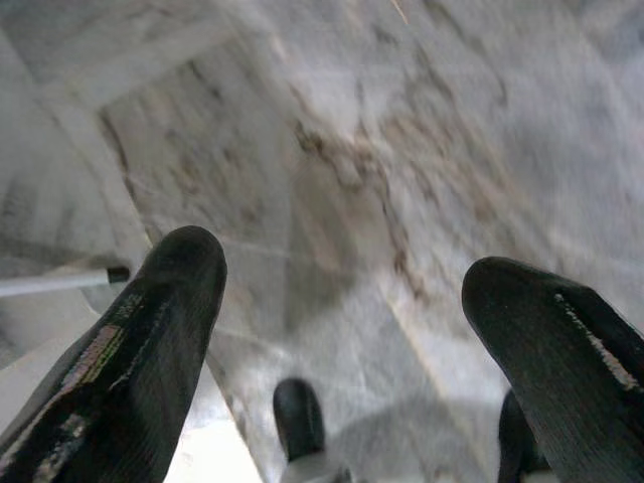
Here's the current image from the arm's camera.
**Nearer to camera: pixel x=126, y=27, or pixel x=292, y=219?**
pixel x=292, y=219

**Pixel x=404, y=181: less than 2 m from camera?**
Yes.

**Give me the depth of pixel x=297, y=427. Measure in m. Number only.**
0.618

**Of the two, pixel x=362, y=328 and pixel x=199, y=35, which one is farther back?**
pixel x=199, y=35

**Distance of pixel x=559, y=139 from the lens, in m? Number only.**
0.763

